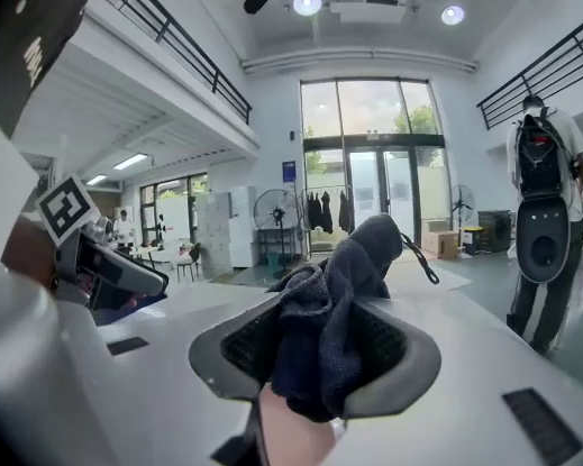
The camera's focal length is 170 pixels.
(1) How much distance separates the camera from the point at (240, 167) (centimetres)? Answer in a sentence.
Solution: The estimated depth of the point at (240, 167) from the camera is 376 centimeters.
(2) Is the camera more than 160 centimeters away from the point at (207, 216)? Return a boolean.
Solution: True
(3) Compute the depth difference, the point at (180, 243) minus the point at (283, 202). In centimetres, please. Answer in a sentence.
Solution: The offset in depth of the point at (180, 243) relative to the point at (283, 202) is 110 centimeters.
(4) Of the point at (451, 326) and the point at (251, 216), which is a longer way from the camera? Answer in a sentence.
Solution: From the camera's viewpoint, the farther of the point at (451, 326) and the point at (251, 216) is the point at (251, 216).
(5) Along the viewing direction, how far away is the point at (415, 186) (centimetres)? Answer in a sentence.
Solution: The depth of the point at (415, 186) is 312 centimeters.
